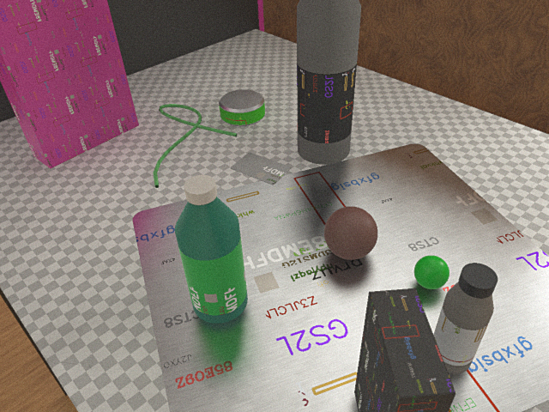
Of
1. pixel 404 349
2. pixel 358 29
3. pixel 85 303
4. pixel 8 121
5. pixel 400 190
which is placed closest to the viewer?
pixel 404 349

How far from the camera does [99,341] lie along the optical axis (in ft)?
1.707

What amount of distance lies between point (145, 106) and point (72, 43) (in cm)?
22.6

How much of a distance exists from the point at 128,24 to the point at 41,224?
520 mm

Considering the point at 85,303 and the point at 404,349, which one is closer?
the point at 404,349

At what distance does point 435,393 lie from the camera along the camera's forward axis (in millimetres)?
298

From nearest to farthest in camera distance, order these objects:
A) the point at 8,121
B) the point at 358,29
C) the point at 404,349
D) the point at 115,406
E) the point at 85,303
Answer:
the point at 404,349
the point at 115,406
the point at 85,303
the point at 358,29
the point at 8,121

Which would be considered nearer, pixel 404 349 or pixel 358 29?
pixel 404 349

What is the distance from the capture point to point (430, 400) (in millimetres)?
302

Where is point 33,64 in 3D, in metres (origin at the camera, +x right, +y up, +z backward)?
(-0.354, 0.208, -0.690)

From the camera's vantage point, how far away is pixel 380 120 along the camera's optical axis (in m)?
0.858

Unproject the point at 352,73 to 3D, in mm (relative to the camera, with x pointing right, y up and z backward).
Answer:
(112, 191, -675)

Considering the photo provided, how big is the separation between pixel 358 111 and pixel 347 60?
241 mm

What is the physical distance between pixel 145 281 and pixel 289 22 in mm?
859

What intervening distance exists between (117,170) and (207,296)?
0.361m

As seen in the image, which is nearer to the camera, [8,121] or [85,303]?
[85,303]

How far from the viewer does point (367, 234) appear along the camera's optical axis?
558mm

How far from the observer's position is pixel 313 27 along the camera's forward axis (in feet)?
2.043

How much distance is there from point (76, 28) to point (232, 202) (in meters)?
0.357

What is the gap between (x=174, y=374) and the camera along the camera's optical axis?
485 millimetres

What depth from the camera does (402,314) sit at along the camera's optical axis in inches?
13.59

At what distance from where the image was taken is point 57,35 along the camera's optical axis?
0.697 m

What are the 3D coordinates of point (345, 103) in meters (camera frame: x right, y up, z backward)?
(0.105, 0.153, -0.698)
